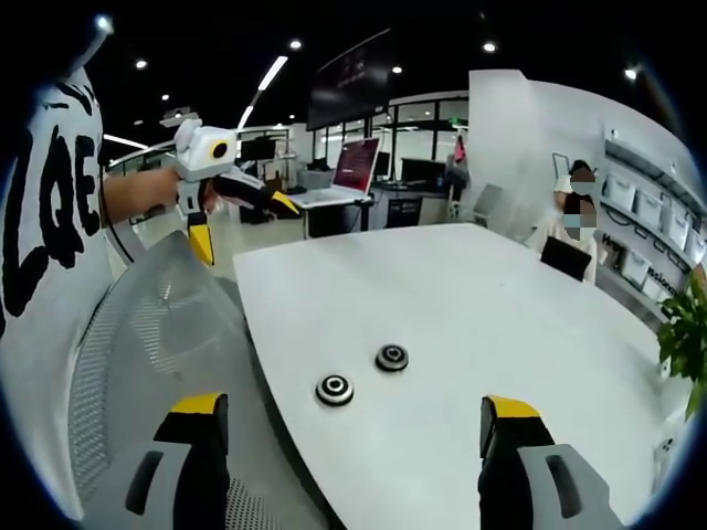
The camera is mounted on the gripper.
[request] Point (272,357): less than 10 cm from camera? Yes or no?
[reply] no
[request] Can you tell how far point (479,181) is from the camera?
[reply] about 206.5 cm
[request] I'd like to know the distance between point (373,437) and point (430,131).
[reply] about 407.6 cm
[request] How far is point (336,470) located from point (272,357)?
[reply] about 18.1 cm
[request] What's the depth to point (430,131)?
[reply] about 310.5 cm
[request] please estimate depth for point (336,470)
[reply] about 17.4 cm
